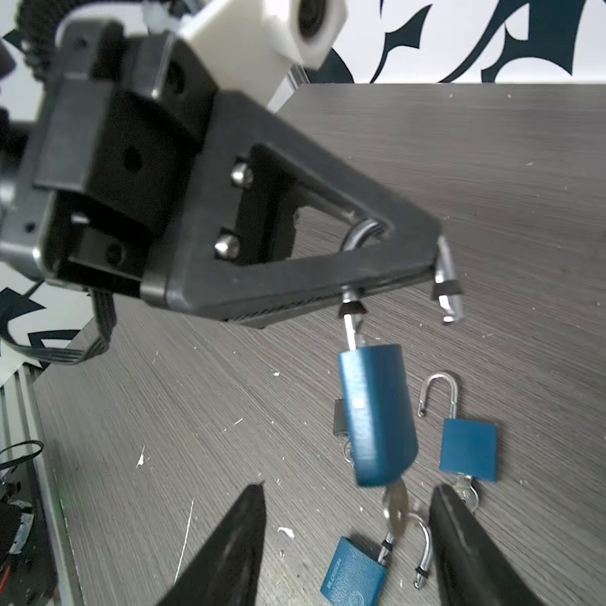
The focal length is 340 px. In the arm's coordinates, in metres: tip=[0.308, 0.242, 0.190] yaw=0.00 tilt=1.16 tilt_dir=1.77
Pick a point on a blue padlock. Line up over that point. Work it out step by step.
Blue padlock: at (376, 415)
Spot straight below the gripper: (454, 545)
Error right in the picture ≈ 0.014 m, ignoring height (the point only appears left of the landing spot because of the viewpoint)
Error up in the picture ≈ 0.017 m
Picture right, in the arm's axes = (cos(yaw), sin(yaw)) = (cos(0.00), sin(0.00)) = (1.000, 0.000)
Picture up, in the arm's axes = (-sin(yaw), cos(yaw)) = (0.000, 1.000)
Move = error right · picture right + error up · picture up = 0.014 · (1.000, 0.000) + 0.017 · (0.000, 1.000) = (0.014, 0.017) m
Target = tip + move = (0.308, 0.242) + (0.014, 0.017) = (0.322, 0.259) m
Length of the move = √(0.014² + 0.017²) = 0.022 m
Lined up before the move (within 0.02 m)? 0.022 ≥ 0.02, so no
